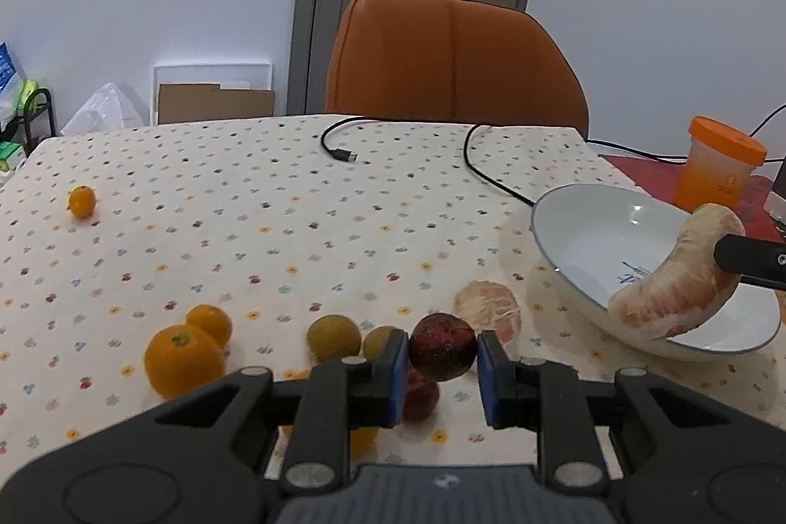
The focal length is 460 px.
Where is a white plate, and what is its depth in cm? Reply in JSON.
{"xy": [602, 236], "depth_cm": 35.7}
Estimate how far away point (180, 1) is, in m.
1.218
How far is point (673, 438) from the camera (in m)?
0.064
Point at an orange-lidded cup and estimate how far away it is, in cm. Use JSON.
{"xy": [725, 156], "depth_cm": 42.2}
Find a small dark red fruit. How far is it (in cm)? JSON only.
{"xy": [441, 342], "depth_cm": 14.1}
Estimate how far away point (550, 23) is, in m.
1.486
